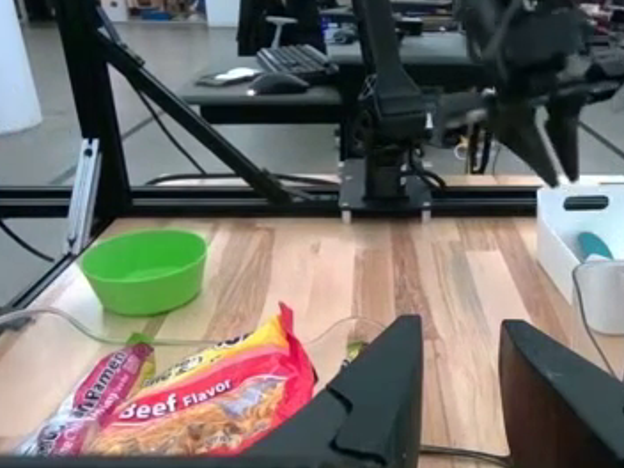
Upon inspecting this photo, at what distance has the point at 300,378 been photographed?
0.282 m

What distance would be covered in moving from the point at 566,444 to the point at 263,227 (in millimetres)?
714

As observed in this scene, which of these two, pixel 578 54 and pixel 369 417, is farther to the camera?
pixel 578 54

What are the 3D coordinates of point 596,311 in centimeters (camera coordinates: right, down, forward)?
(26.4, 7.2, 50.1)

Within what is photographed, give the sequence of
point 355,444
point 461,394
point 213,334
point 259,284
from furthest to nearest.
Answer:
point 259,284 → point 213,334 → point 461,394 → point 355,444

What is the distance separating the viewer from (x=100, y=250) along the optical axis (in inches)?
24.74

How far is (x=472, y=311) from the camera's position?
1.836 feet

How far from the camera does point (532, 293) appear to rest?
584 millimetres

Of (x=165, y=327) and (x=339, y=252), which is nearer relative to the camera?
(x=165, y=327)

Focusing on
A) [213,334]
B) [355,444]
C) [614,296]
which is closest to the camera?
[355,444]

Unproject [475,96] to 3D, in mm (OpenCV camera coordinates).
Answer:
(141, -118, 482)

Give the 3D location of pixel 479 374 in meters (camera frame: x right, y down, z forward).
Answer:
(0.141, 0.119, 0.469)

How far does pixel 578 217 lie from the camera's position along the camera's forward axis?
641mm

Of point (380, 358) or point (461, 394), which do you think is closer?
point (380, 358)

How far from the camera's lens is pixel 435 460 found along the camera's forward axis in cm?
38.9

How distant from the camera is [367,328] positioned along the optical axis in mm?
543

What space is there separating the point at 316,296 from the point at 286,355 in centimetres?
30.3

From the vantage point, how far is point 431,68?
1.284 m

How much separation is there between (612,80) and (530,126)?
9.1 cm

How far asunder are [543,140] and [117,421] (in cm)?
38.7

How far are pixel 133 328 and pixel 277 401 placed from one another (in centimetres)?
33.3

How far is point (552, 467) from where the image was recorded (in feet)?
0.238

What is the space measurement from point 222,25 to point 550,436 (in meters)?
5.840
